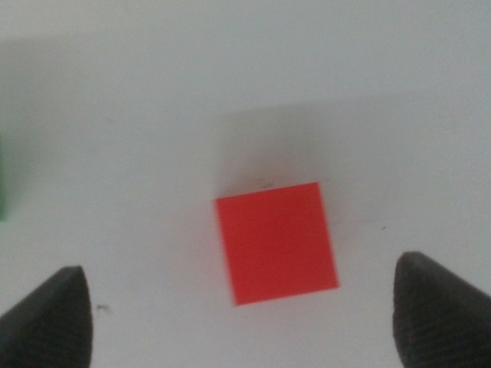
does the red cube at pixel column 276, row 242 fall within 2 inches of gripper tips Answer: no
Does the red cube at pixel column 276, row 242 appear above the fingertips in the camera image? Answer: yes
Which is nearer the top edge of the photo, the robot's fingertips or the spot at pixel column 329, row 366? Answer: the robot's fingertips
